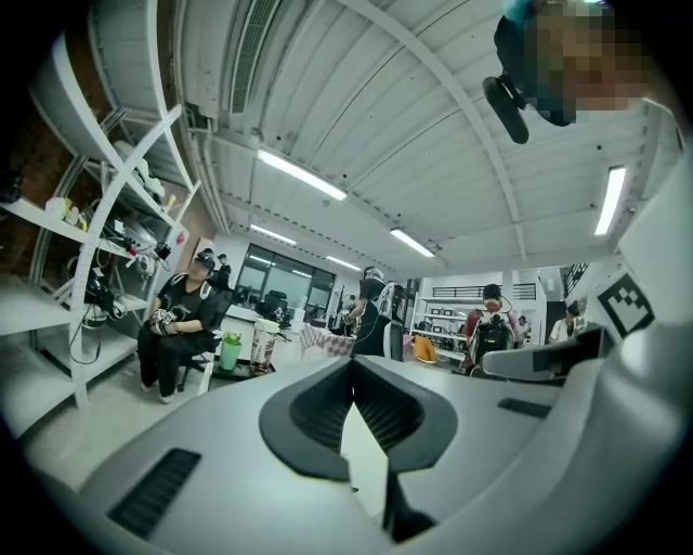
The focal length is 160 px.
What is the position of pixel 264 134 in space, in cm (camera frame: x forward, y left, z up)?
(157.1, 108.1, 180.9)

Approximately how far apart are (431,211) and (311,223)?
2.61 meters

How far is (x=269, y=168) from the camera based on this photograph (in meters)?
2.18

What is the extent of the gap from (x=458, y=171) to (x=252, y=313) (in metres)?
5.59

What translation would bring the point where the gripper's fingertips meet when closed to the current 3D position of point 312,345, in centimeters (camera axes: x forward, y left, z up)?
(186.6, 47.8, -83.5)

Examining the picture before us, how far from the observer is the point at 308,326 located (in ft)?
7.25

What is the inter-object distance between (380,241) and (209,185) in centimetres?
365.9

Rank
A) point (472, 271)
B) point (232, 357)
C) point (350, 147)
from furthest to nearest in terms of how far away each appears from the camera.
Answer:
point (472, 271)
point (350, 147)
point (232, 357)

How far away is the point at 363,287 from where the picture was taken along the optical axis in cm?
172.7

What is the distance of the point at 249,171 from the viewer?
2275 millimetres

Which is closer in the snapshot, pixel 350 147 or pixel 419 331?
pixel 350 147

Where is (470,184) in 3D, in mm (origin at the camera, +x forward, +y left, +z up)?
(1669, -1567, 1180)

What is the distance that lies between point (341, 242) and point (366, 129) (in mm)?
3033

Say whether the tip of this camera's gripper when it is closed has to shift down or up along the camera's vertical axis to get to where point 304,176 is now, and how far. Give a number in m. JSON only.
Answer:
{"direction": "up", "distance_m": 1.257}

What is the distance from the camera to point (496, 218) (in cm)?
199.7

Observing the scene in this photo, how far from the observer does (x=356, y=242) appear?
13.589 ft

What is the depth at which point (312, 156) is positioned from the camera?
1888mm

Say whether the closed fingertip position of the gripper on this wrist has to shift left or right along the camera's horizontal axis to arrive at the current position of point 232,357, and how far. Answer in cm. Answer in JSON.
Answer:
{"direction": "left", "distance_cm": 38.9}

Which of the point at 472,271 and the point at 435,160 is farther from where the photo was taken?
the point at 472,271

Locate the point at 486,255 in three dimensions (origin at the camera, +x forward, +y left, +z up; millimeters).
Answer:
(3030, -3086, 464)

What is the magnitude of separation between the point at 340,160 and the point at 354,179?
1.163ft

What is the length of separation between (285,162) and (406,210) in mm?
1965

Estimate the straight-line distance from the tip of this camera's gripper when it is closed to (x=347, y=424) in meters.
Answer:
0.45

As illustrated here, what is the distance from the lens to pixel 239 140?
1.54 m

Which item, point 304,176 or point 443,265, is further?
point 443,265

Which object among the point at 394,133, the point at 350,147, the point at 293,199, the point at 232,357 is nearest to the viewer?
the point at 232,357

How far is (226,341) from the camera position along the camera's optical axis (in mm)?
434
